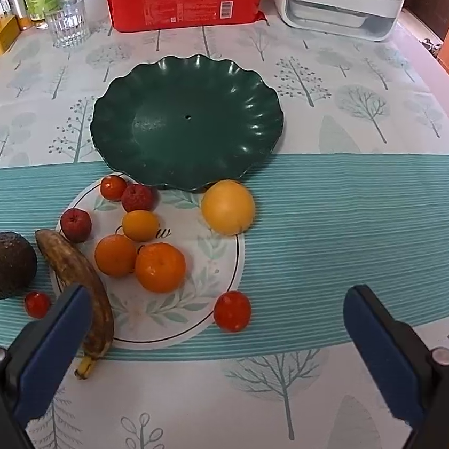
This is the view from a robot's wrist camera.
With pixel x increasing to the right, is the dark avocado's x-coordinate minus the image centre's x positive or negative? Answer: negative
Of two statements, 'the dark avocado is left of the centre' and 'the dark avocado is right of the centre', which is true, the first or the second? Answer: the first
